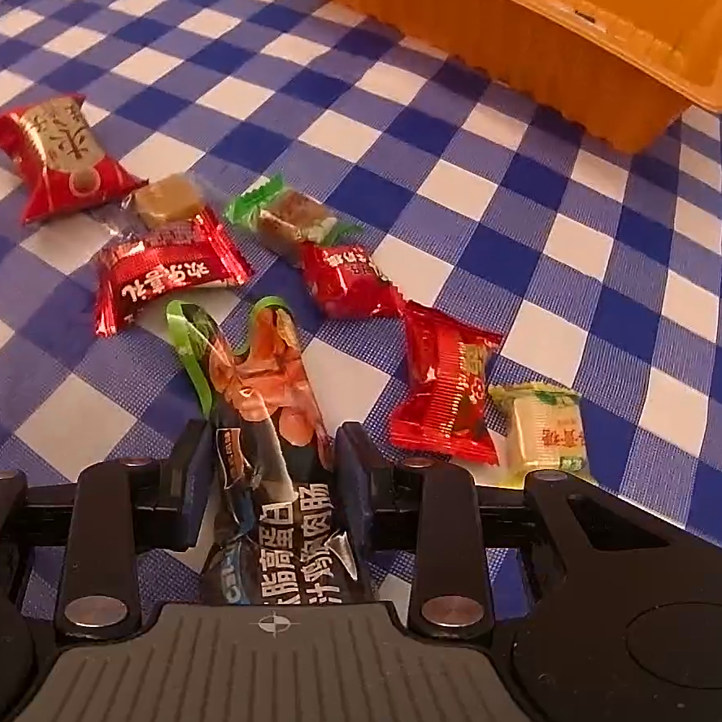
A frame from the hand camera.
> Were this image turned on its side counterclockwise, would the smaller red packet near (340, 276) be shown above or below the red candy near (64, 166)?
Above.
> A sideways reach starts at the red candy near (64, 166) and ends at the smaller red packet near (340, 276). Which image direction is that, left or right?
Right.
